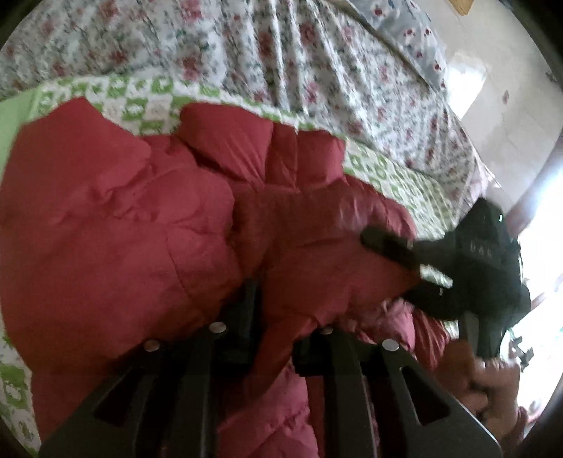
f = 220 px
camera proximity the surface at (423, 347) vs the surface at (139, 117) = surface at (423, 347)
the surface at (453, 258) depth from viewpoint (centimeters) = 11.1
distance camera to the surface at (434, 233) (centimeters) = 45.6
